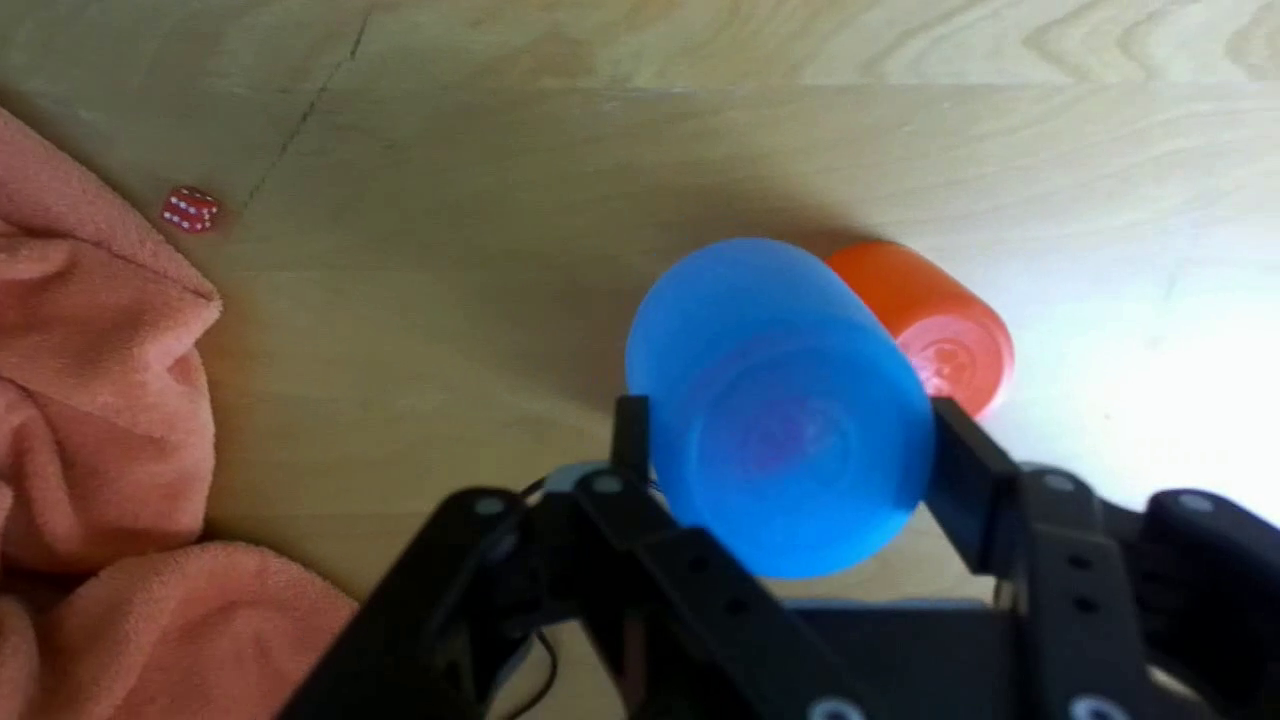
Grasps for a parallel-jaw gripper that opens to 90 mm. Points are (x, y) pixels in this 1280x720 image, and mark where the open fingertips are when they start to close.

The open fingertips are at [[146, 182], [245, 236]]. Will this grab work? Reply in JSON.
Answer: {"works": true}

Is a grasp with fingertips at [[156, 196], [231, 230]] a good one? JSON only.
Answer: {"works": true}

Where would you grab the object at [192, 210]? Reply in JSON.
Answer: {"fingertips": [[154, 186], [237, 233]]}

